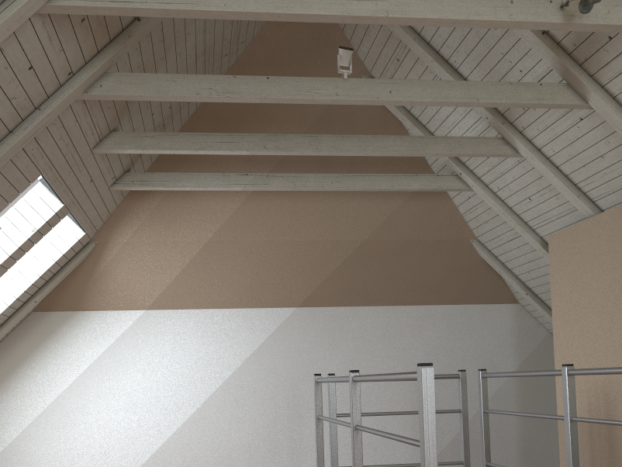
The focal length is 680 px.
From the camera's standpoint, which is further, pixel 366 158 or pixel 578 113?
pixel 366 158

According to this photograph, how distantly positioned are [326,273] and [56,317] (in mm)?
1786

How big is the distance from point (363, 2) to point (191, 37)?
121 centimetres

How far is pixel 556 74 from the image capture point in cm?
301

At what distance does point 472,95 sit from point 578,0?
0.61m

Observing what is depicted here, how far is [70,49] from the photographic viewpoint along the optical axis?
7.87ft

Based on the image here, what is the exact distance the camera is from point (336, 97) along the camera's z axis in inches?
109

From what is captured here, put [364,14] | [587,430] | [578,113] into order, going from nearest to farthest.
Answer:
1. [364,14]
2. [578,113]
3. [587,430]

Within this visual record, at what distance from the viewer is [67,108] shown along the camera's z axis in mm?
2690

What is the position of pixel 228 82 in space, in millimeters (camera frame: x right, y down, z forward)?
(-316, -564, 2707)

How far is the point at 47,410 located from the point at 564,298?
10.4ft

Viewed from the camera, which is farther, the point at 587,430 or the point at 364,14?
the point at 587,430

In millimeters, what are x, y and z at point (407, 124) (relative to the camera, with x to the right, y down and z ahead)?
(549, -609, 4078)

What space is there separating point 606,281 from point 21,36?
2.65m

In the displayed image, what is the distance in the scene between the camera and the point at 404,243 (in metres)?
4.53

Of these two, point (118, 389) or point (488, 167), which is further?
point (118, 389)

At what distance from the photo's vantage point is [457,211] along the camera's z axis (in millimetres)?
4492

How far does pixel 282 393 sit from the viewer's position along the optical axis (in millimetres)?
4465

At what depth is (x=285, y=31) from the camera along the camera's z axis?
389cm

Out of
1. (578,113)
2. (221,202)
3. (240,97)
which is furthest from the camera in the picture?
(221,202)

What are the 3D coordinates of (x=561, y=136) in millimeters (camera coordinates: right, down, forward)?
(1137, -426, 3261)

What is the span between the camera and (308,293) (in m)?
4.58

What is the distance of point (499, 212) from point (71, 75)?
2514 mm
